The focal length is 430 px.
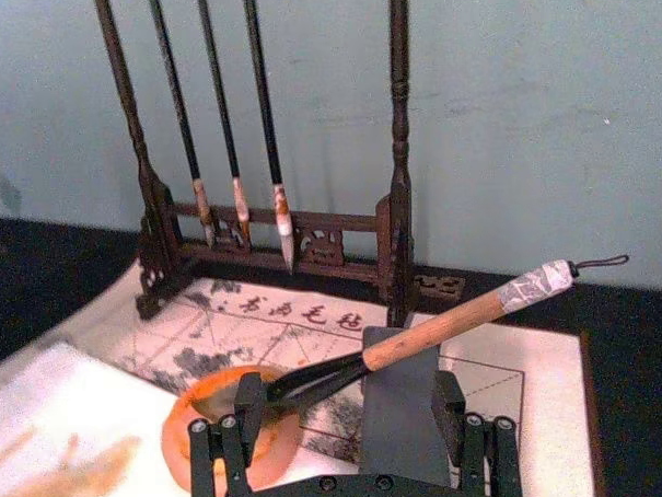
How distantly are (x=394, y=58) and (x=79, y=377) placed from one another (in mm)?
351

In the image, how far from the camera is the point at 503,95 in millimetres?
375

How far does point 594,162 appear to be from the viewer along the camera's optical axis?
0.372 metres

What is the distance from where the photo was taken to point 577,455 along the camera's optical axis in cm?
25.7

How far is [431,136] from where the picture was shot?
1.367ft

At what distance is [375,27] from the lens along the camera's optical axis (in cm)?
39.0

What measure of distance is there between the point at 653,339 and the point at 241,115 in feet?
1.468

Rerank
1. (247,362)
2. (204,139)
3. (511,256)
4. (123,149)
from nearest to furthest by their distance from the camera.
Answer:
(247,362)
(511,256)
(204,139)
(123,149)

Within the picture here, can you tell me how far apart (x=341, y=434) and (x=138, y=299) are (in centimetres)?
25.4

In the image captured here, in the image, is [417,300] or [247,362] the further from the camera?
[417,300]

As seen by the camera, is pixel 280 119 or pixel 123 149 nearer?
pixel 280 119

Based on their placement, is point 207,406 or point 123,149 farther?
point 123,149

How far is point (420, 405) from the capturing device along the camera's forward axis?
234 millimetres

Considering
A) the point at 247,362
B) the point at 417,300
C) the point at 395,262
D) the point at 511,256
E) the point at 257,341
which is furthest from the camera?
the point at 511,256

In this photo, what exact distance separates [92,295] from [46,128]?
0.998 ft

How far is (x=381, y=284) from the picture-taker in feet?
1.168

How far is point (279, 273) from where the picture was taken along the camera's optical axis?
19.08 inches

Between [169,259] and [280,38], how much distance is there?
25.1 centimetres

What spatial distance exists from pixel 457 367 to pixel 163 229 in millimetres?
304

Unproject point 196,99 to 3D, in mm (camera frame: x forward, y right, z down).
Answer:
(503, -158, -175)

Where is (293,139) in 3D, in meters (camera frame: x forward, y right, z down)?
(0.477, -0.041, -0.121)

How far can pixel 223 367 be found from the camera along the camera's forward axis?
359 mm

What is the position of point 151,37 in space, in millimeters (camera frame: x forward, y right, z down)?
(488, -205, -241)
